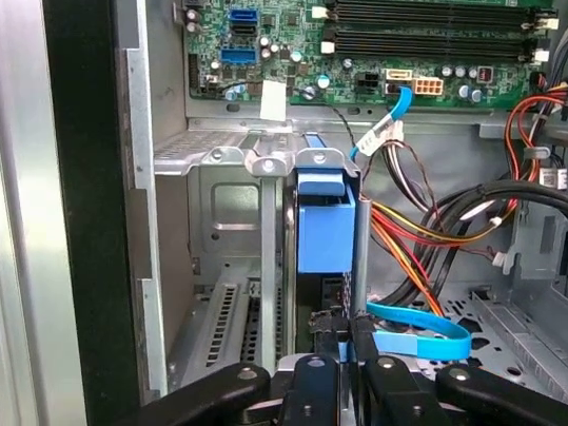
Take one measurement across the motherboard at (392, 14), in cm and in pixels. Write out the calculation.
Real span ≈ 24.1 cm
Edges: (182, 14), (553, 14)
Span in pixels = 553 − 182 = 371 px
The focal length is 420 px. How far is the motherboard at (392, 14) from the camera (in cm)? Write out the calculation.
Depth = focal length × real span / span in pixels = 420 × 24.1 / 371 = 27.3 cm
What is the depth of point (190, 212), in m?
0.308
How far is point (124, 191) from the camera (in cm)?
13.2
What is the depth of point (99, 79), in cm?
12.4
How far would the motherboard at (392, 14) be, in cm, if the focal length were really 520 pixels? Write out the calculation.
Depth = focal length × real span / span in pixels = 520 × 24.1 / 371 = 33.8 cm
